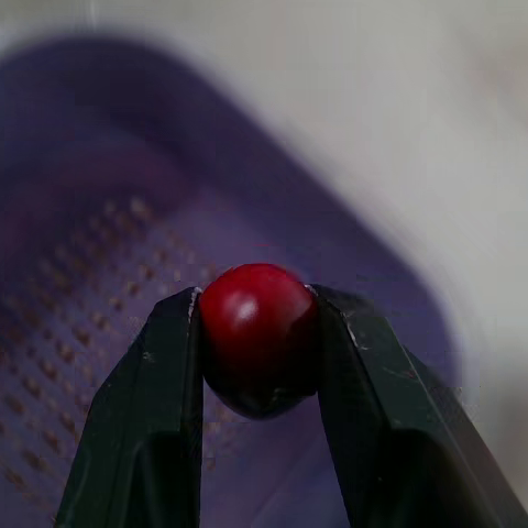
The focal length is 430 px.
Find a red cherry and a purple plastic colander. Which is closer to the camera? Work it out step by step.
Red cherry: at (257, 310), depth ≈ 8.0 cm
Purple plastic colander: at (11, 334), depth ≈ 15.2 cm
Compare the depths: 8.0 < 15.2
Closer: red cherry
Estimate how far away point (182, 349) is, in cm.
7.0
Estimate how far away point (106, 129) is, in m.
0.17
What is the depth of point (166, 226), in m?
0.16
